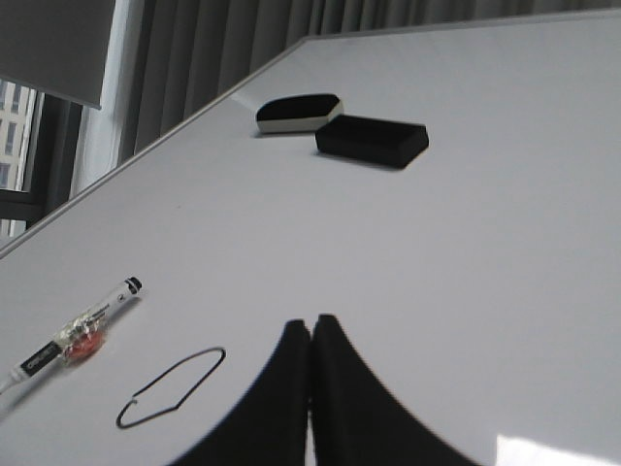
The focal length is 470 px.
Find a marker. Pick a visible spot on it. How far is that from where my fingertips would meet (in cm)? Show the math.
Where the fingertips would meet: at (317, 351), depth ≈ 11.7 cm
Marker: at (79, 339), depth ≈ 38.7 cm
Forward = object depth - fingertip depth = 38.7 - 11.7 = 27.0 cm
Right of the fingertips ≈ -19.1 cm
Down from the fingertips ≈ 6.2 cm
Distance = sqrt(forward^2 + right^2 + down^2) = sqrt(27.0^2 + (-19.1)^2 + 6.2^2) = 33.6 cm
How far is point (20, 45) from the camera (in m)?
1.28
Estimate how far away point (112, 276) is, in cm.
47.7
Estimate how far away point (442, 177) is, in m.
0.47
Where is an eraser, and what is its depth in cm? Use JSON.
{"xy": [298, 114], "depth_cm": 62.5}
